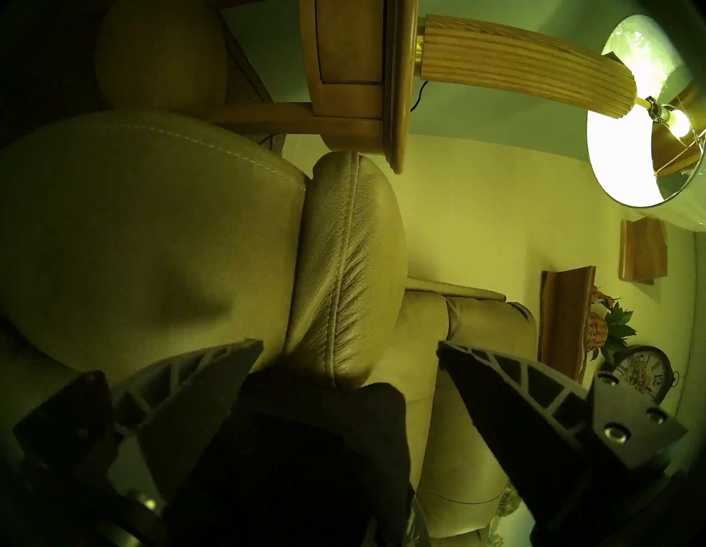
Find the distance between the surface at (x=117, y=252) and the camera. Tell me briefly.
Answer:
Close to 10.6 cm.
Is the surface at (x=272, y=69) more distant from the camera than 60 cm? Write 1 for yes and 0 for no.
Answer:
1
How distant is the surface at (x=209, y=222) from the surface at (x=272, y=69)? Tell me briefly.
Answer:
Around 116.1 cm.
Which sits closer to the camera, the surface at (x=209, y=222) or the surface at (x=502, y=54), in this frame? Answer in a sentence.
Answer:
The closer one is the surface at (x=209, y=222).
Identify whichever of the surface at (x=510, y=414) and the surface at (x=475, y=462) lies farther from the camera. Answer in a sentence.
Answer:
The surface at (x=475, y=462) is the more distant one.
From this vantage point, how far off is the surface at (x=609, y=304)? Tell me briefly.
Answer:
Roughly 90.8 cm.
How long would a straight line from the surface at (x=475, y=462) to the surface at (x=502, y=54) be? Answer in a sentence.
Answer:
That's roughly 87.7 cm.
